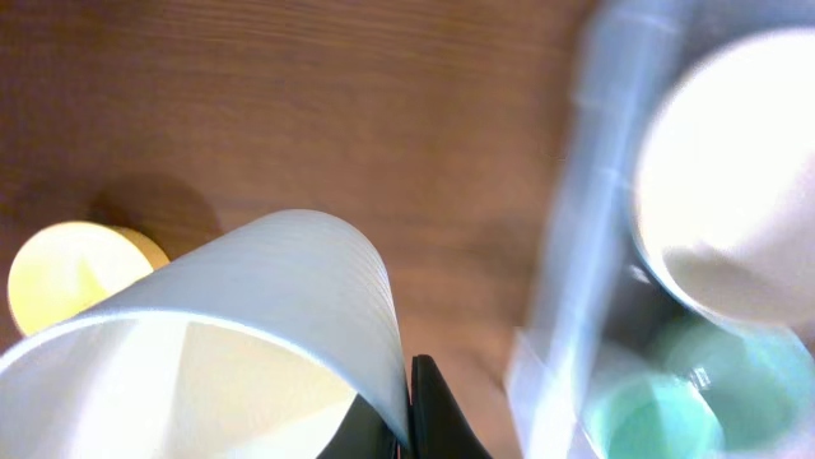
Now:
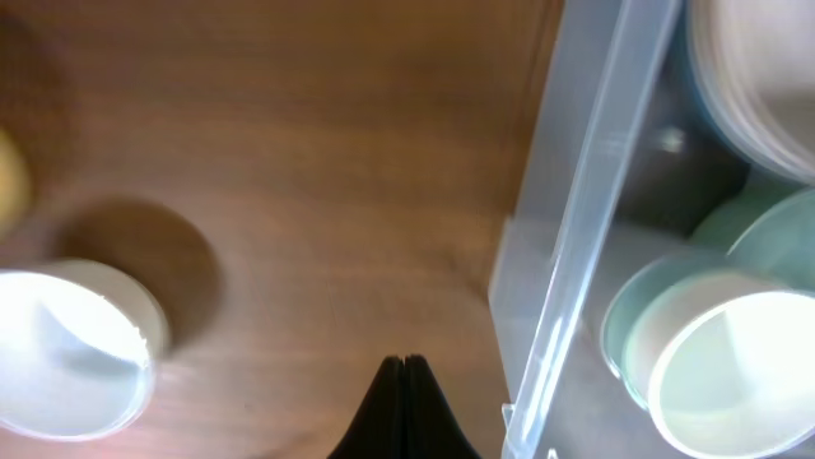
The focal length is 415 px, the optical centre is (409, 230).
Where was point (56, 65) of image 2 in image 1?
[217, 226]
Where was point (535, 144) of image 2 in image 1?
[536, 278]
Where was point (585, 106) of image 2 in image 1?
[569, 253]
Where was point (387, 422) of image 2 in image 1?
on the gripper
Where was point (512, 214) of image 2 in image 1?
[522, 326]
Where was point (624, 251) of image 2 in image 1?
[605, 354]
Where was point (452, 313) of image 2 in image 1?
[479, 399]
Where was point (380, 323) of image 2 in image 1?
hidden
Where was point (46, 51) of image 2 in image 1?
[213, 217]
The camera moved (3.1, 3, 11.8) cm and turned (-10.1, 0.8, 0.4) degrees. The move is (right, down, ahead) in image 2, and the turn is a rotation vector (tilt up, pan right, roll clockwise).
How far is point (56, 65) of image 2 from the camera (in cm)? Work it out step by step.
In image 1: (217, 226)
Lens distortion: small
Corrected for the turn = (217, 226) rotated by (10.1, -0.8, -0.4) degrees = (206, 153)
Parallax in x = 206 − 56 = 150 px
Pixels from centre = 206 − 409 = -203 px
Depth = (focal length × move right − pixels from centre × move ahead) ÷ parallax = (415 × 3.1 − (-203) × 11.8) ÷ 150 = (1286.5 − (-2395.4)) ÷ 150 = 3681.9 ÷ 150 = 24.5 cm
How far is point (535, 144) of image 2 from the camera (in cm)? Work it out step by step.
In image 1: (536, 278)
Lens distortion: small
Corrected for the turn = (536, 278) rotated by (10.1, -0.8, -0.4) degrees = (529, 204)
Parallax in y = 204 − 144 = 60 px
Pixels from centre = 204 − 230 = -26 px
Depth = (focal length × move down − pixels from centre × move ahead) ÷ parallax = (415 × 3 − (-26) × 11.8) ÷ 60 = (1245 − (-306.8)) ÷ 60 = 1551.8 ÷ 60 = 25.9 cm
